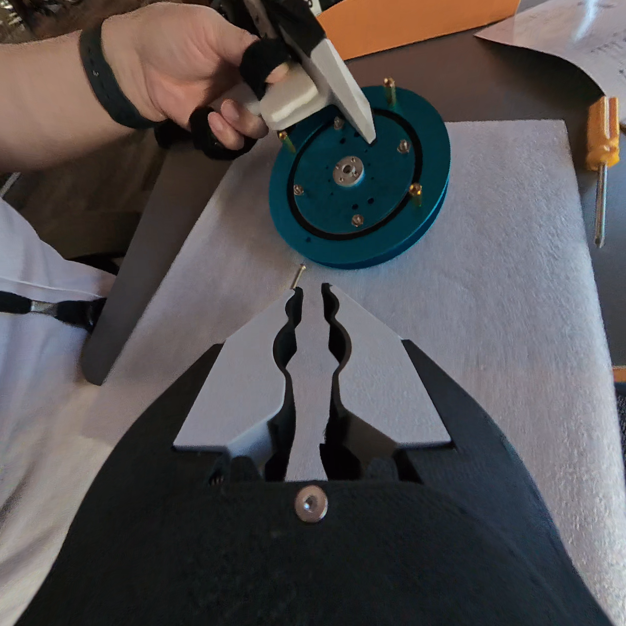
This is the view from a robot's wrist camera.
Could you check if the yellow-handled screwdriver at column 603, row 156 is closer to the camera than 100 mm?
no
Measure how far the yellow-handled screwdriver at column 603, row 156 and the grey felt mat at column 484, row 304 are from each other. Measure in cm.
Taking depth into account, the yellow-handled screwdriver at column 603, row 156 and the grey felt mat at column 484, row 304 are 14.2 cm apart.
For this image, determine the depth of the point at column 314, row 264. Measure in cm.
Looking through the camera, the point at column 314, row 264 is about 19.7 cm away.
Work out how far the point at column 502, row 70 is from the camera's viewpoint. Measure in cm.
From the lens, the point at column 502, row 70 is about 26.7 cm away.
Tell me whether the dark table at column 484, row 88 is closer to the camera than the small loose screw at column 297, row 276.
no
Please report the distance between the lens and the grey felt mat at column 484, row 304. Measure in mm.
The estimated depth of the grey felt mat at column 484, row 304 from the camera is 160 mm.
